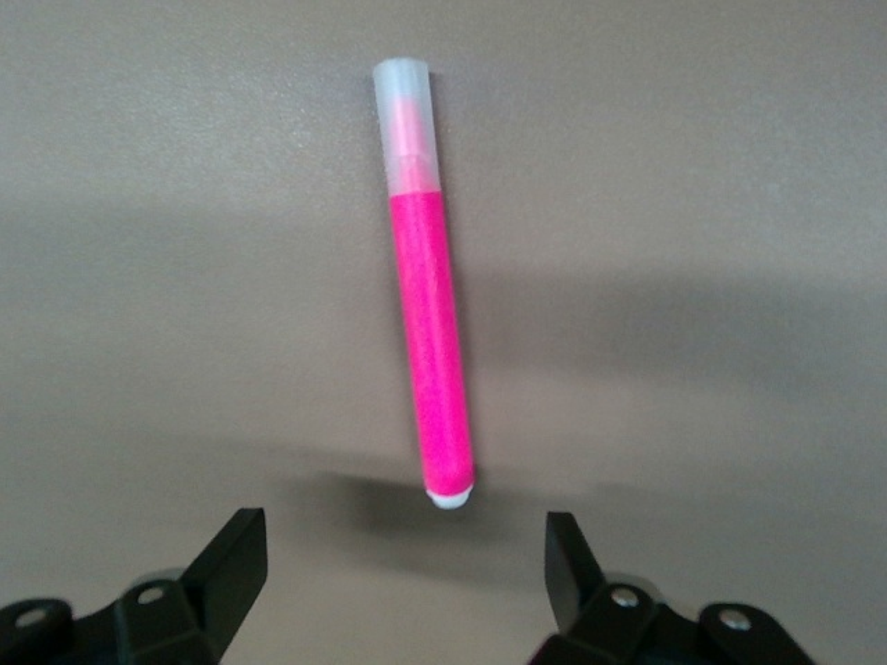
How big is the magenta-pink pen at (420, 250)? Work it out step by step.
Real span ≈ 13.2 cm
Opposite edges: (399, 58), (450, 508)
Span in the image = √((450 - 399)² + (508 - 58)²) = 453 px
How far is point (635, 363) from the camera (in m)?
0.167
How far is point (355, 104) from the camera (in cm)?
15.8
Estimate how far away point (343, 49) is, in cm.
15.5
